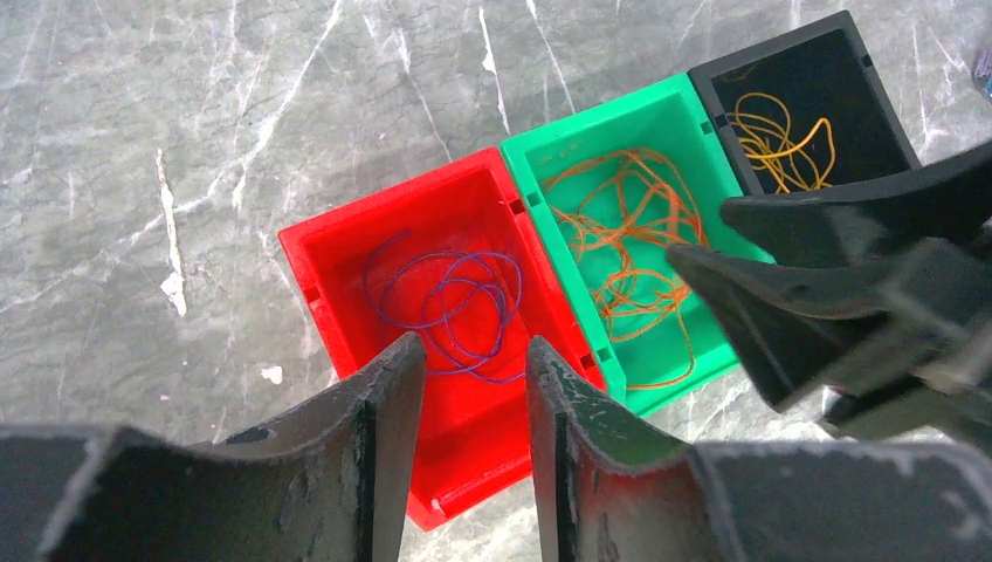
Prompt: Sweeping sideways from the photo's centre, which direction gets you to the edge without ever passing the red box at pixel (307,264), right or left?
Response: Right.

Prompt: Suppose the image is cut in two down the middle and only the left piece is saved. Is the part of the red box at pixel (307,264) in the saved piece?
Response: Yes.

